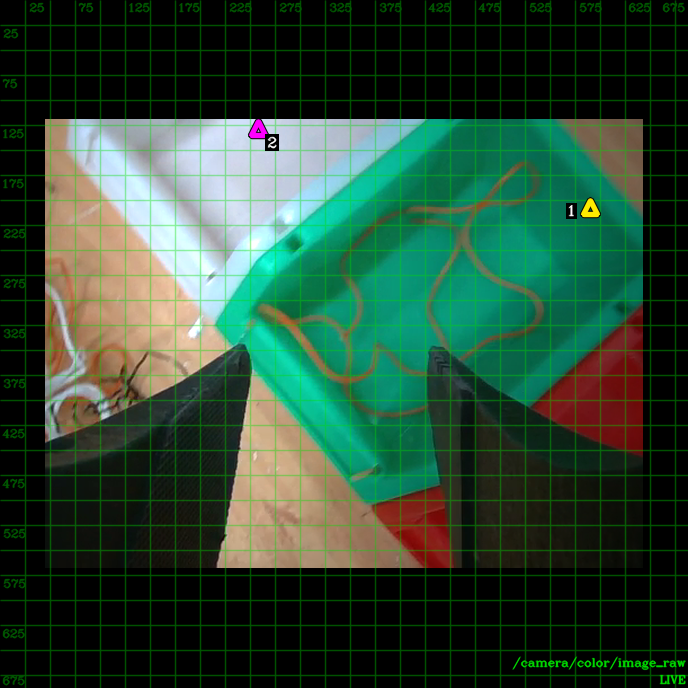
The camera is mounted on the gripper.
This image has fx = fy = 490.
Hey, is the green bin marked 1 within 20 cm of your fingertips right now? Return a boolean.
True
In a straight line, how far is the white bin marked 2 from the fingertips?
18.7 cm.
